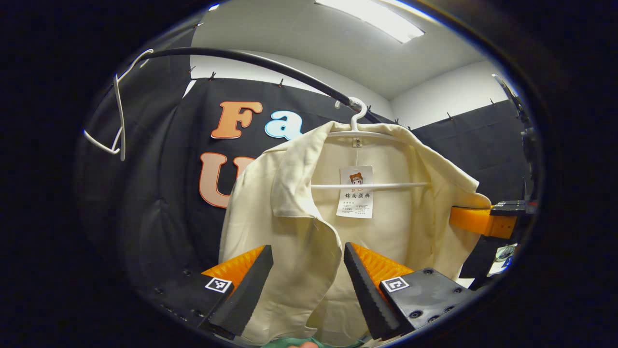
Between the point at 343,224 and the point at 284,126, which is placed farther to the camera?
the point at 284,126

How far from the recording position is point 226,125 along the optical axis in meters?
0.764

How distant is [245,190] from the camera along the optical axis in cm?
21.6

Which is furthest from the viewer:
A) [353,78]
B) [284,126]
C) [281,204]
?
[353,78]

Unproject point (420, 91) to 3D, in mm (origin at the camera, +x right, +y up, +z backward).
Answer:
(1763, 1526, -1601)

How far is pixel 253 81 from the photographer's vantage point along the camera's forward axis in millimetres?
901

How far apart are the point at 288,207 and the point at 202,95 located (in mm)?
1113

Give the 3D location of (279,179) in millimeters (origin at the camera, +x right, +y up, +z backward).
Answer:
(-40, -5, -208)

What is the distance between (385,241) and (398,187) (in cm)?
9.5

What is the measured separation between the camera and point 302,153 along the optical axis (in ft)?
0.695

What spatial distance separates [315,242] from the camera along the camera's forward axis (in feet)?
0.643

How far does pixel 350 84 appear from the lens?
1.777 metres

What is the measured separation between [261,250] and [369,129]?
25.0 centimetres

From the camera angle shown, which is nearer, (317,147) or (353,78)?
(317,147)

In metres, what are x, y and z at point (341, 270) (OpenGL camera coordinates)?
(0.047, -0.157, -0.184)

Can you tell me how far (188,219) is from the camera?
60.4cm

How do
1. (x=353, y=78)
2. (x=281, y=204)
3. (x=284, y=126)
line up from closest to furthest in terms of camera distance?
(x=281, y=204) → (x=284, y=126) → (x=353, y=78)

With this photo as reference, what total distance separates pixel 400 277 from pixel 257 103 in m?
1.083

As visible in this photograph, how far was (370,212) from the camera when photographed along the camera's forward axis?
0.685 feet

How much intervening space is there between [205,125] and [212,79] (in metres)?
0.505

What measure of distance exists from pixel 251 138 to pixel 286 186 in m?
0.720

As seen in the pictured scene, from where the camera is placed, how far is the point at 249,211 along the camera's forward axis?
207mm

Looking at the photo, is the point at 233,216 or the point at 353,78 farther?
the point at 353,78
